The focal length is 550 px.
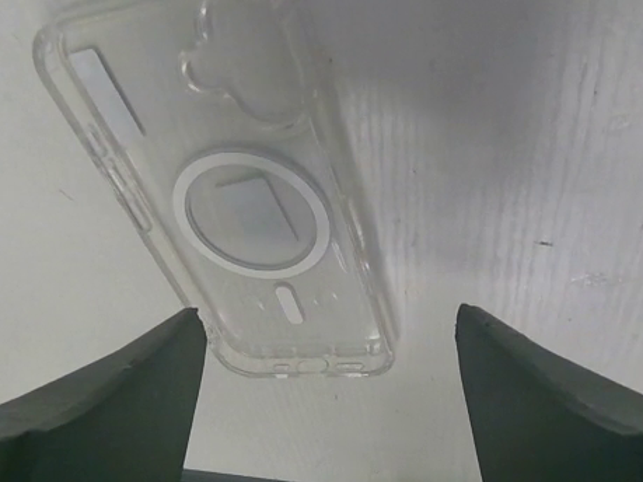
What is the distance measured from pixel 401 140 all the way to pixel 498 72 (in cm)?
3.2

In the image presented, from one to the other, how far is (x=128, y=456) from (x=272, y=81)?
0.102m

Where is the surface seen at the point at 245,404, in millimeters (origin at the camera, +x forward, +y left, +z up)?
(263, 36, -79)

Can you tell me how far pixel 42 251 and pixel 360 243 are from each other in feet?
0.425

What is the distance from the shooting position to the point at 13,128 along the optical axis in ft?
0.597

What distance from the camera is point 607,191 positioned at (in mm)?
152

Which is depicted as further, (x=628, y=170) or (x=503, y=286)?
(x=503, y=286)

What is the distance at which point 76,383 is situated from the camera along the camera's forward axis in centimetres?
9.3

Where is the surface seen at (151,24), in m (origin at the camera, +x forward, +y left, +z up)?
(0.149, 0.046, 0.058)

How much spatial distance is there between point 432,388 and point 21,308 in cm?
18.6

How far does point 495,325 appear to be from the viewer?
0.123m

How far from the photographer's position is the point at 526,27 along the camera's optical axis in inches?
5.11

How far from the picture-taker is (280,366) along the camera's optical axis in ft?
0.780

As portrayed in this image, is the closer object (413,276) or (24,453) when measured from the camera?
(24,453)

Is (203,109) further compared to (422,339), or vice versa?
(422,339)

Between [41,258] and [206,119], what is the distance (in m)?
0.107

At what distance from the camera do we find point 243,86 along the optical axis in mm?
155

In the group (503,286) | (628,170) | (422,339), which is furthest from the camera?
(422,339)

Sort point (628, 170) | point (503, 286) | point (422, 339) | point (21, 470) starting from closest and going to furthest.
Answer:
point (21, 470)
point (628, 170)
point (503, 286)
point (422, 339)

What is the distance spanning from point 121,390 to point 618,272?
0.150 metres

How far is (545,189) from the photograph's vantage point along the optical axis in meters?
0.156

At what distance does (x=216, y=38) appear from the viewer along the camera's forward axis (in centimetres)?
14.8

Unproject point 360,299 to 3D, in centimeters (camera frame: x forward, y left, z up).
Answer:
(20.0, -1.4, -2.1)
